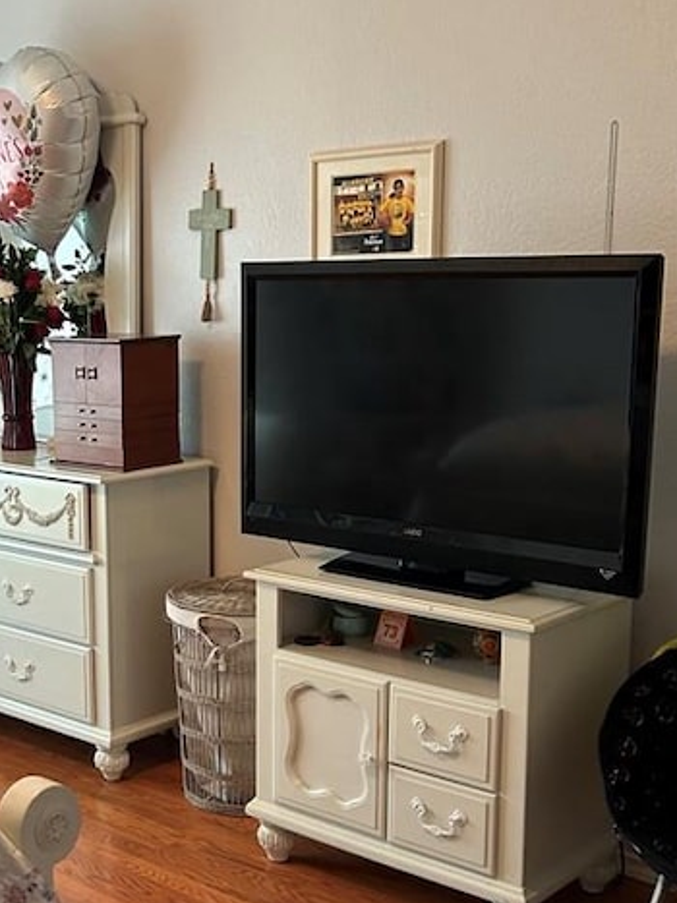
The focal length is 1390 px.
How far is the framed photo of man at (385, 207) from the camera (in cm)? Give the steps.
Edge pixels: (310, 200), (443, 200)
True span ≈ 31.9 cm
Apparent span = 443 - 310 = 133 px
Depth = focal length * true span / apparent span = 1390 * 31.9 / 133 = 333.4 cm
